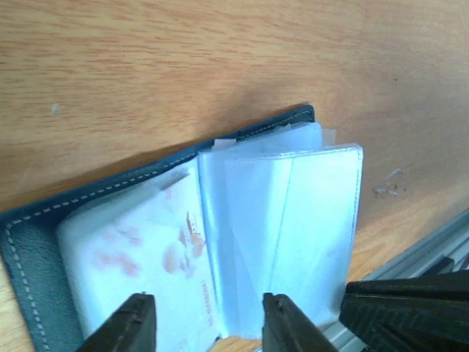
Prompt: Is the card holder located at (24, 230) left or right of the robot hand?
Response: Left.

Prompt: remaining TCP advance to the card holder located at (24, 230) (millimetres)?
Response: 24 millimetres.

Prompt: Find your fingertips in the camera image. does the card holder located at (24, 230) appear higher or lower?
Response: Higher.

